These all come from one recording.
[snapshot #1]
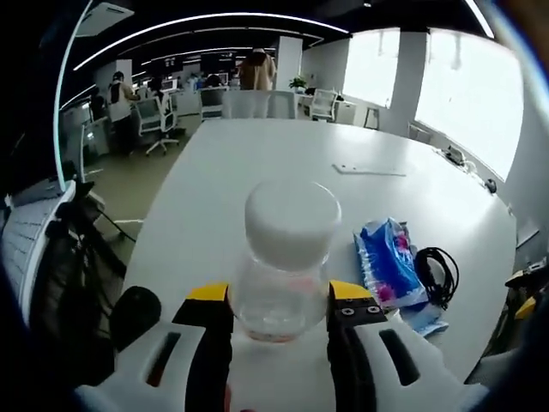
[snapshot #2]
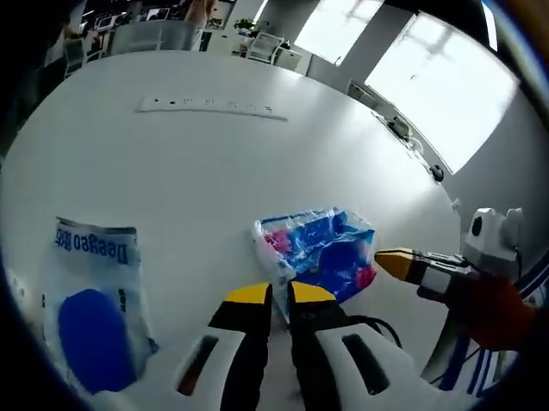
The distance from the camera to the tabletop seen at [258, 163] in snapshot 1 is 1.5 feet.
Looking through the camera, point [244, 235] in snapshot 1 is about 0.9 feet away.
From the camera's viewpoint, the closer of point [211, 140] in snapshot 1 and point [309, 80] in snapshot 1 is point [211, 140] in snapshot 1.
